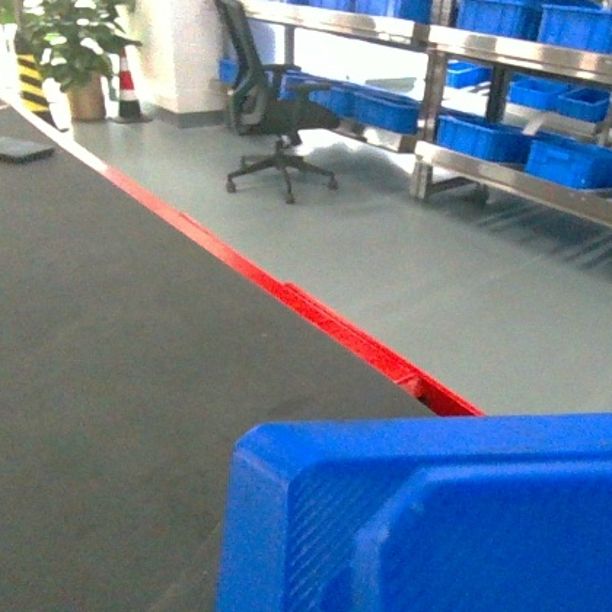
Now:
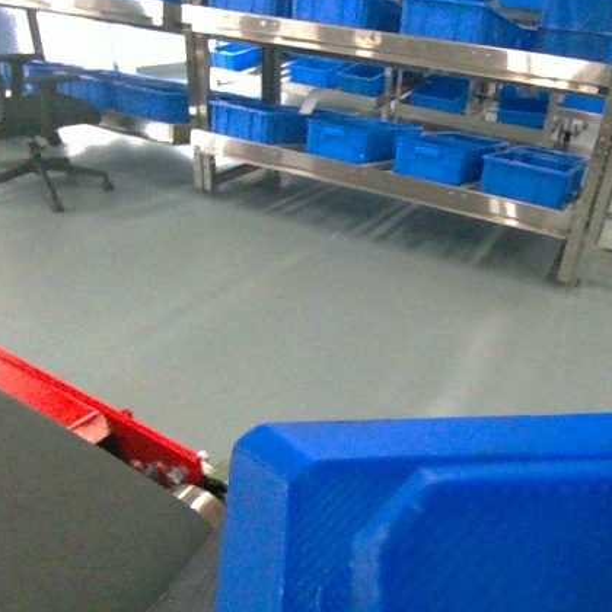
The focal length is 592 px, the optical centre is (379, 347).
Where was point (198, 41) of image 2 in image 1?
[439, 59]
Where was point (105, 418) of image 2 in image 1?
[420, 381]
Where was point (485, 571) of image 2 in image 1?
on the gripper
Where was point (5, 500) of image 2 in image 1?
hidden
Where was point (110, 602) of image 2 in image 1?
hidden
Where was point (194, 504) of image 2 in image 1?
hidden
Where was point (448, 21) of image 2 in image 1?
out of view
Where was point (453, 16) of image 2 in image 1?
out of view
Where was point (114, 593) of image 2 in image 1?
hidden
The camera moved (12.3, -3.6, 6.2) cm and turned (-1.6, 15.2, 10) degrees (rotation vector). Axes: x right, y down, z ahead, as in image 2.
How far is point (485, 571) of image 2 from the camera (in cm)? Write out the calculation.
Same point in image 1: it moves with the camera, so can't triangulate
Depth by eye ~ 5.7 cm
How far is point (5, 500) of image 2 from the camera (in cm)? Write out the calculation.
Same point in image 1: hidden, so can't triangulate
Depth by eye ~ 39.9 cm
